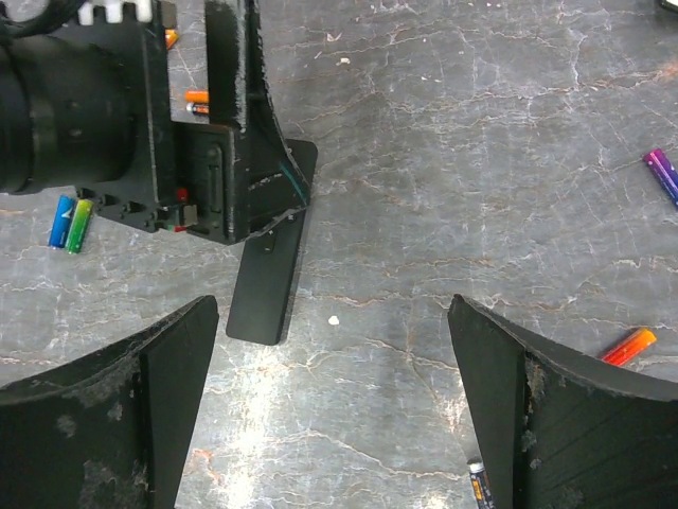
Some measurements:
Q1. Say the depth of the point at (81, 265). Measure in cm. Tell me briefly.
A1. In this image, the depth of the point at (81, 265) is roughly 33 cm.

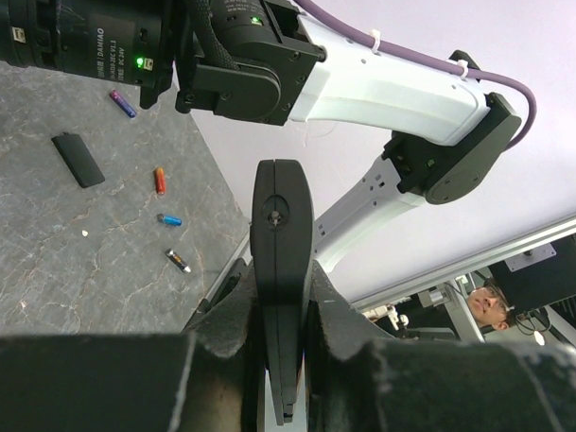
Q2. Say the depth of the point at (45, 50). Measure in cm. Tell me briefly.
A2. In this image, the depth of the point at (45, 50) is roughly 18 cm.

